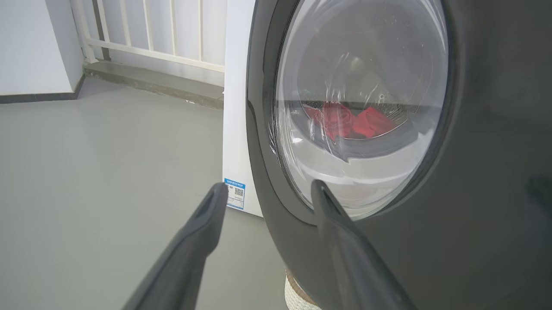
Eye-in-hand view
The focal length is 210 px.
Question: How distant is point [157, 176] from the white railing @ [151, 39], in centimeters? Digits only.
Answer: 80.3

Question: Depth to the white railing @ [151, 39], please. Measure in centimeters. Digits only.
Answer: 106.5

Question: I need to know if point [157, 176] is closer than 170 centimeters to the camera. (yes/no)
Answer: yes

